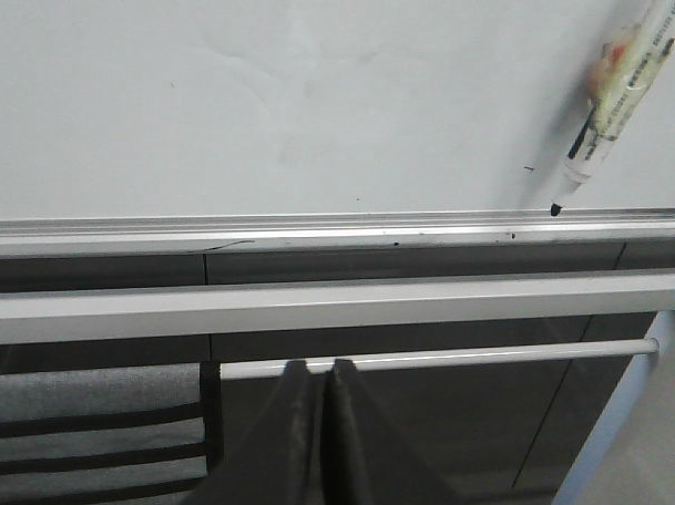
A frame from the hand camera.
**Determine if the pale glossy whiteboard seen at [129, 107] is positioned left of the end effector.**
Yes.

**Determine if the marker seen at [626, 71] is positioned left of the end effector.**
No.

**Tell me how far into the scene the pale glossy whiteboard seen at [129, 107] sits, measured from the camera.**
228 mm.

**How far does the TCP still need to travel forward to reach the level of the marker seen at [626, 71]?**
138 mm.

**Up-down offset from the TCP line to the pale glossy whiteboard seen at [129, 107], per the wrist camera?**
45 mm up.

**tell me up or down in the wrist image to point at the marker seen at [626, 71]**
Up.

